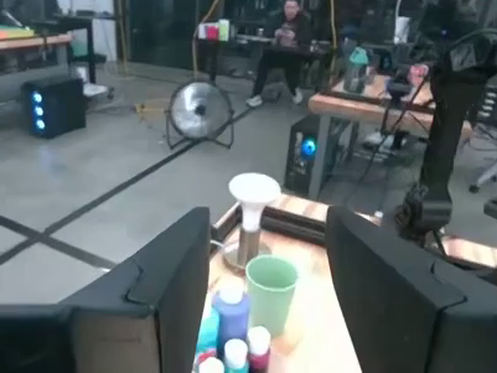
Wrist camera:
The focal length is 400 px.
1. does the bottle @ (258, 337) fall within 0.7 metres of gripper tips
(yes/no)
yes
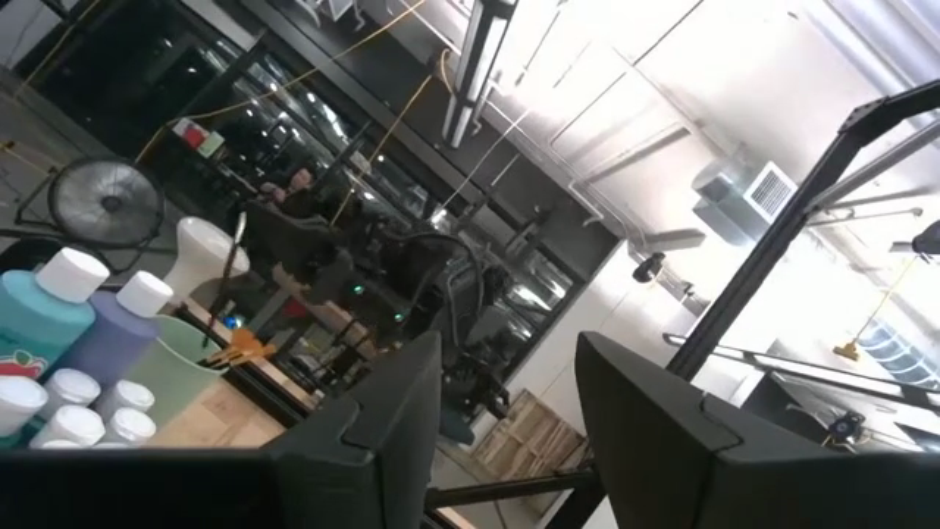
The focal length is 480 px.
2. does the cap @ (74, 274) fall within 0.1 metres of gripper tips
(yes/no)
no
